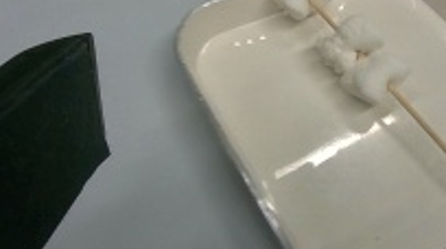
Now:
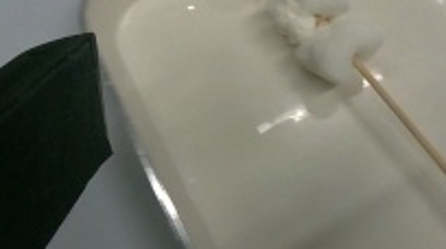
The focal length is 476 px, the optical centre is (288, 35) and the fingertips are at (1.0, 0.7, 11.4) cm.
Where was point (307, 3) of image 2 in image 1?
[350, 40]
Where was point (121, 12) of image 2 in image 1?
[200, 47]
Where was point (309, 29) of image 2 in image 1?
[351, 61]
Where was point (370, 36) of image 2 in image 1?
[401, 66]
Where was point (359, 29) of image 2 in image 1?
[392, 61]
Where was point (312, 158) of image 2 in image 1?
[357, 161]
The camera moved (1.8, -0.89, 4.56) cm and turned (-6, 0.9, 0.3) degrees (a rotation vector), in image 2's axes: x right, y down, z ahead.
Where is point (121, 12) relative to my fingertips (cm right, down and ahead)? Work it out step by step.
Match in image 1: (200, 47)
Lens distortion: small
With the camera's turn undone = (200, 47) rotated by (6, -0.9, -0.3) degrees = (192, -2)
Disparity in x = 192 - 121 = 71 px
Pixels from centre = 192 - 288 = -96 px
Depth = (focal length * move right - pixels from centre * move ahead) / disparity = (476 * 1.8 - (-96) * 4.56) / 71 = (856.8 - (-437.76)) / 71 = 1294.56 / 71 = 18.2 cm
Right of the camera = (x - centre x) * depth / focal length = (121 - 288) * 18.2 / 476 = -6.4 cm
Down from the camera = (y - centre y) * depth / focal length = (12 - 35) * 18.2 / 476 = -0.9 cm
Offset = (right, down, depth) - fingertips = (-6.4, -0.9, 18.2) - (1.0, 0.7, 11.4) = (-7.4, -1.6, 6.8) cm
Between the fingers? no
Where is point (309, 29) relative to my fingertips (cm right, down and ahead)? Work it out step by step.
Match in image 1: (351, 61)
Lens distortion: small
With the camera's turn undone = (351, 61) rotated by (6, -0.9, -0.3) degrees = (343, 11)
Disparity in x = 343 - 309 = 34 px
Pixels from centre = 343 - 288 = 55 px
Depth = (focal length * move right - pixels from centre * move ahead) / disparity = (476 * 1.8 - 55 * 4.56) / 34 = (856.8 - 250.8) / 34 = 606 / 34 = 17.8 cm
Right of the camera = (x - centre x) * depth / focal length = (309 - 288) * 17.8 / 476 = 0.8 cm
Down from the camera = (y - centre y) * depth / focal length = (29 - 35) * 17.8 / 476 = -0.2 cm
Offset = (right, down, depth) - fingertips = (0.8, -0.2, 17.8) - (1.0, 0.7, 11.4) = (-0.2, -0.9, 6.4) cm
Between the fingers? no
